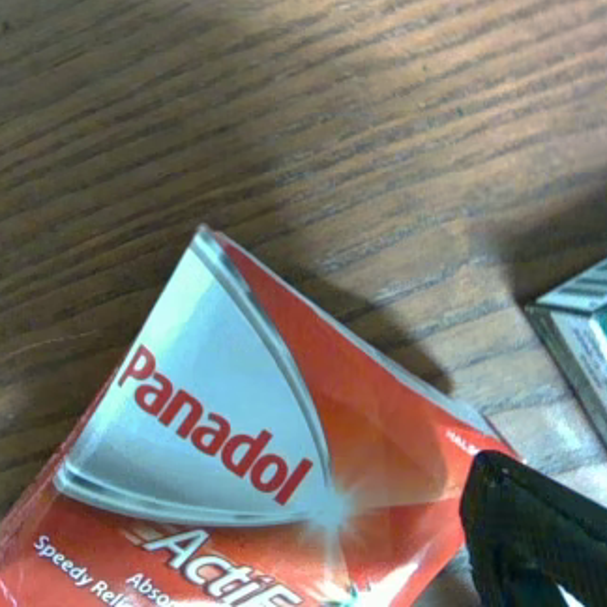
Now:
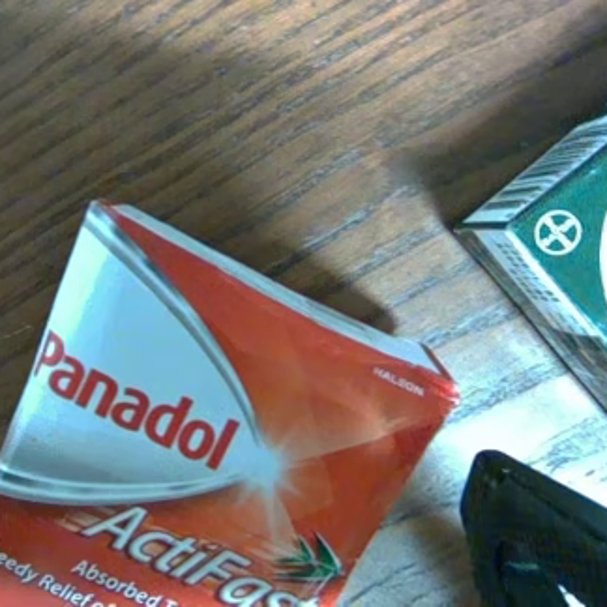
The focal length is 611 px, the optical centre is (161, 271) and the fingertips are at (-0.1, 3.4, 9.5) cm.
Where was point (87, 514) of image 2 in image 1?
[150, 528]
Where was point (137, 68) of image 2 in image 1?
[246, 99]
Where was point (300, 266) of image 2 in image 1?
[370, 317]
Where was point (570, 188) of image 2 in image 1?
out of view
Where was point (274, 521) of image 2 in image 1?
[330, 564]
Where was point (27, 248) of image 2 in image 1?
[105, 255]
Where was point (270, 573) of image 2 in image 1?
out of view
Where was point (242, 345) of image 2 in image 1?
[328, 390]
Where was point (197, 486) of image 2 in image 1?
[262, 518]
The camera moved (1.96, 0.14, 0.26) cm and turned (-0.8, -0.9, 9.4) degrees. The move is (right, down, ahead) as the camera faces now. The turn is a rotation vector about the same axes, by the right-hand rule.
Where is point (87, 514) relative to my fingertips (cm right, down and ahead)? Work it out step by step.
Match in image 1: (150, 528)
Lens distortion: small
Corrected for the turn = (150, 528) rotated by (0.8, 0.9, -9.4) degrees = (201, 516)
Disparity in x = 201 - 87 = 114 px
Pixels from centre = 201 - 161 = 40 px
Depth = (focal length · move right - pixels from centre · move ahead) / disparity = (611 · 1.96 - 40 · 0.26) / 114 = (1197.56 - 10.4) / 114 = 1187.16 / 114 = 10.4 cm
Right of the camera = (x - centre x) · depth / focal length = (87 - 161) · 10.4 / 611 = -1.3 cm
Down from the camera = (y - centre y) · depth / focal length = (514 - 271) · 10.4 / 611 = 4.1 cm
Offset = (right, down, depth) - fingertips = (-1.3, 4.1, 10.4) - (-0.1, 3.4, 9.5) = (-1.2, 0.7, 0.9) cm
Would closing now pinch that exact spot? maybe
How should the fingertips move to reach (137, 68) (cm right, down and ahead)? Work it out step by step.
Match in image 1: (246, 99)
Lens distortion: small
Corrected for the turn = (246, 99) rotated by (0.8, 0.9, -9.4) degrees = (226, 77)
Disparity in x = 226 - 137 = 89 px
Pixels from centre = 226 - 161 = 65 px
Depth = (focal length · move right - pixels from centre · move ahead) / disparity = (611 · 1.96 - 65 · 0.26) / 89 = (1197.56 - 16.9) / 89 = 1180.66 / 89 = 13.3 cm
Right of the camera = (x - centre x) · depth / focal length = (137 - 161) · 13.3 / 611 = -0.5 cm
Down from the camera = (y - centre y) · depth / focal length = (68 - 271) · 13.3 / 611 = -4.4 cm
Offset = (right, down, depth) - fingertips = (-0.5, -4.4, 13.3) - (-0.1, 3.4, 9.5) = (-0.4, -7.8, 3.8) cm
Would closing now pinch that exact spot? no
